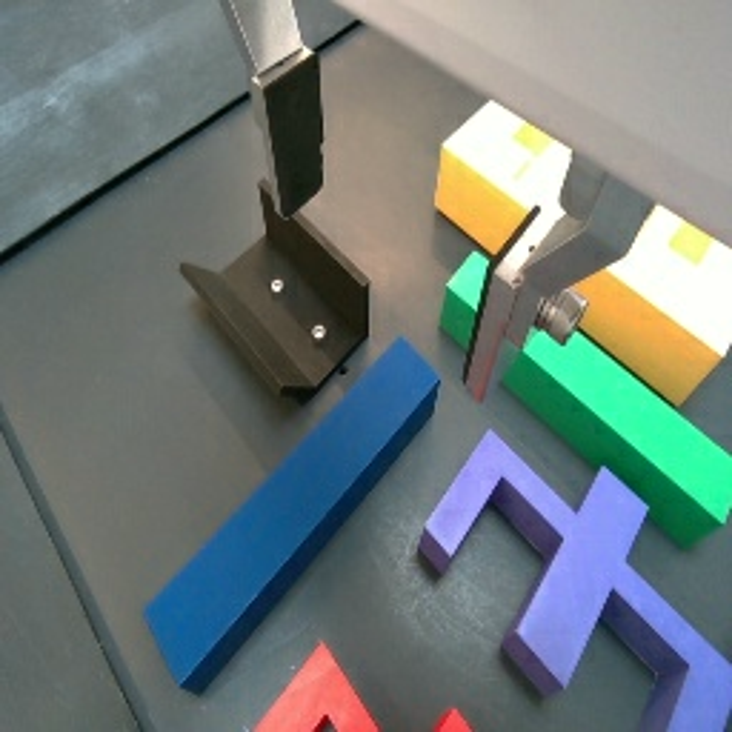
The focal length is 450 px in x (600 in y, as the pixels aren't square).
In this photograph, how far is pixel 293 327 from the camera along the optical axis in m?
0.35

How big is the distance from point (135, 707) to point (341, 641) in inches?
4.62

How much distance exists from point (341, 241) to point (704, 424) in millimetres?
301

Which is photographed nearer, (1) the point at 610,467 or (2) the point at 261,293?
(1) the point at 610,467

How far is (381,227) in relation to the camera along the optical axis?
40.6 cm

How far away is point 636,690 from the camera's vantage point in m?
0.25

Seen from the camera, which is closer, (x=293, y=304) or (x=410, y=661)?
(x=410, y=661)

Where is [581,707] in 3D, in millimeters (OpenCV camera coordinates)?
(125, 144, 247)

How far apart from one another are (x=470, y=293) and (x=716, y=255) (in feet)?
0.58

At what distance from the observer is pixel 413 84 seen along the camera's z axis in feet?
1.65

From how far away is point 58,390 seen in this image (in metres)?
0.33

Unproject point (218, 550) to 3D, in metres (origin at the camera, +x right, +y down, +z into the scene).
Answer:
(-0.077, 0.077, 0.247)

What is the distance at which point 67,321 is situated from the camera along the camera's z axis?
14.10 inches

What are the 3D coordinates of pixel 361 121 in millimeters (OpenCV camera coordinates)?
(4, -194, 472)

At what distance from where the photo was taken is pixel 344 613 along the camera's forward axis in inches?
10.56

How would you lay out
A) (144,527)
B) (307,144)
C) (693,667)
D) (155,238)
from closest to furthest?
(307,144), (693,667), (144,527), (155,238)

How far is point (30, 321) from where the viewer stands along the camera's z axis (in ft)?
1.17

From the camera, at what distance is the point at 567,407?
11.78 inches

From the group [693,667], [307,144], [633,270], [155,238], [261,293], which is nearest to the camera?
[307,144]

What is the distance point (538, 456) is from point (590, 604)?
0.283ft

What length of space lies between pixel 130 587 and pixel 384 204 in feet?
1.01

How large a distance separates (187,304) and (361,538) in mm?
204

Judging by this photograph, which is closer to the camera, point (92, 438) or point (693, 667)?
point (693, 667)
